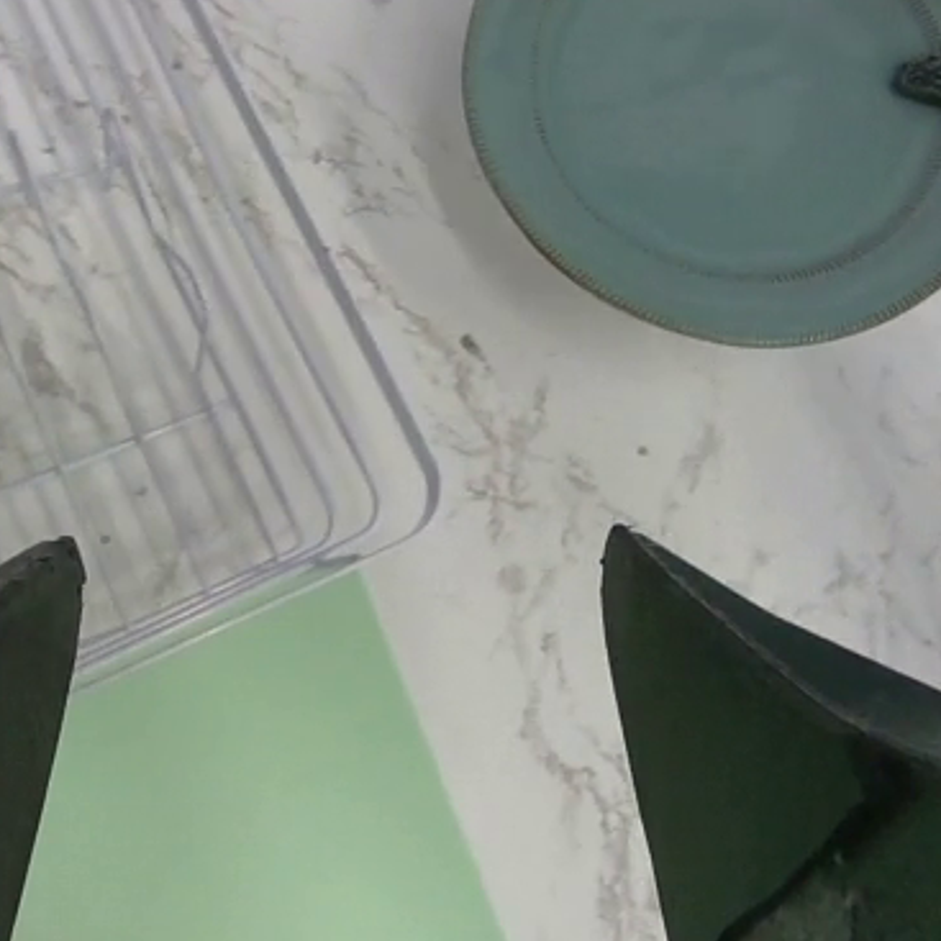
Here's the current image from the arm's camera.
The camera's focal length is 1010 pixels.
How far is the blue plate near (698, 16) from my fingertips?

352 mm.

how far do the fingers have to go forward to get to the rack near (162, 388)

193 mm.

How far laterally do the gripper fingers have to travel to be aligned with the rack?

Left: 74 mm.

